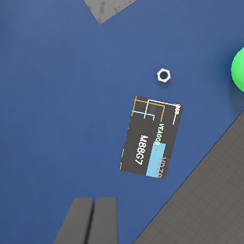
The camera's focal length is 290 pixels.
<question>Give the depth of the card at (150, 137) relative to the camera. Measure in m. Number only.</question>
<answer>0.322</answer>
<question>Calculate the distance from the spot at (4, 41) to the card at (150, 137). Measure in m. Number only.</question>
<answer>0.187</answer>
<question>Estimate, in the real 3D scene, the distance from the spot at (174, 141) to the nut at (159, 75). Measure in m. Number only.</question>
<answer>0.076</answer>
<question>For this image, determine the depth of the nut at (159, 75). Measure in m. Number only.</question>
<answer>0.303</answer>
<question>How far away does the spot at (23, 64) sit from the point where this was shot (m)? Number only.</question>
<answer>0.305</answer>
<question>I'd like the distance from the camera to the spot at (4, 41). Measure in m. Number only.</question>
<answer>0.300</answer>
